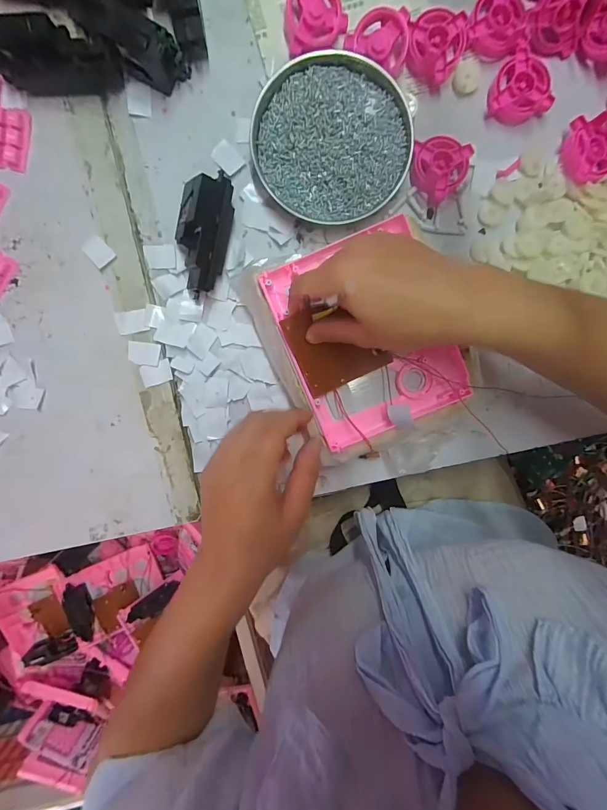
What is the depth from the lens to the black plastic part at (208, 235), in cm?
32.0
